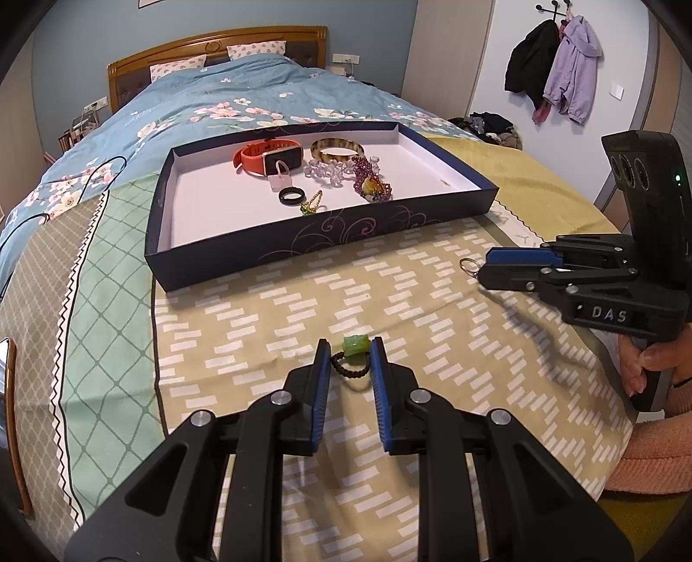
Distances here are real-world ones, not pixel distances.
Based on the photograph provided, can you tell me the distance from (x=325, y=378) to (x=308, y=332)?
4.0 cm

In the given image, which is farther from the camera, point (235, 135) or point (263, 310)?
point (235, 135)

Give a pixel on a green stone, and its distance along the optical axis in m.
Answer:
(353, 357), 0.131 m

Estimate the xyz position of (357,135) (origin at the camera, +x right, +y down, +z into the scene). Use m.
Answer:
(0.012, -0.187, 0.314)

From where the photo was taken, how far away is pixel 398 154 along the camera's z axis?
0.314m

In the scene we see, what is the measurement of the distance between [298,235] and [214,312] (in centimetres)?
6.9

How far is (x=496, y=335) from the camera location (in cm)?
15.0

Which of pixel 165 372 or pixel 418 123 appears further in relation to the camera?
pixel 418 123

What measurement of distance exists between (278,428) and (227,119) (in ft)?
2.091

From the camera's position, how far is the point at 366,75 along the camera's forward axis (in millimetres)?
1964

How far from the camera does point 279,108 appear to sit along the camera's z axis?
2.347 ft

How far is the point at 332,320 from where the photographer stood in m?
0.146

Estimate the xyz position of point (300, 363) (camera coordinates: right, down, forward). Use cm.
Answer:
(-2.4, 4.2, 12.6)

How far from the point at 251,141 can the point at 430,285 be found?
9.74 inches

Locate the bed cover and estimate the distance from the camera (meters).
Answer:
(260,329), 0.136 meters

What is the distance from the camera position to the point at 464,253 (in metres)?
0.198

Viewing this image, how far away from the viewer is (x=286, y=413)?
74 mm

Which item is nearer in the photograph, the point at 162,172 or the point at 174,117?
the point at 162,172

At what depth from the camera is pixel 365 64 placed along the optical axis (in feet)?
6.136
